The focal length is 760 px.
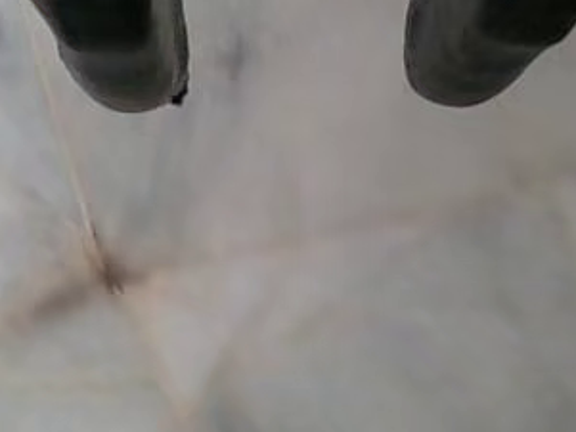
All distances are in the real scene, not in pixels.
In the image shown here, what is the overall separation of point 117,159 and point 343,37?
8.35 inches

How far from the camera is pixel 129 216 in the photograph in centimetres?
63.9

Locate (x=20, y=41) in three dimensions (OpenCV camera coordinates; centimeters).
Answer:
(-21.6, -14.1, 60.0)

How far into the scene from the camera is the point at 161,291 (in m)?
0.654

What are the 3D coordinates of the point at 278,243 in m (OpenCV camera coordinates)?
(-0.009, 0.022, 0.651)

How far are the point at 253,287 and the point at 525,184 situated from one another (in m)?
0.250

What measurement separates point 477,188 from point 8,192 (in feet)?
1.293

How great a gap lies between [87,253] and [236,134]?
0.161 meters

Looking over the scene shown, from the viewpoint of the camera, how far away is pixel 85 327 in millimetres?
657

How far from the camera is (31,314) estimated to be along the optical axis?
65.1cm

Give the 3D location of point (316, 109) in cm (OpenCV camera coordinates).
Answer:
(2.3, -8.9, 62.8)

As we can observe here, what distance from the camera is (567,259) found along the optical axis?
2.279 ft

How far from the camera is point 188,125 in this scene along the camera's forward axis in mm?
626

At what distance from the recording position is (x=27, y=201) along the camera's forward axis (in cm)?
63.1

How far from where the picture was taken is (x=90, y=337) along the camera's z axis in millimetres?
659

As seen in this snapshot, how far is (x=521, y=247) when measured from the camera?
675 millimetres
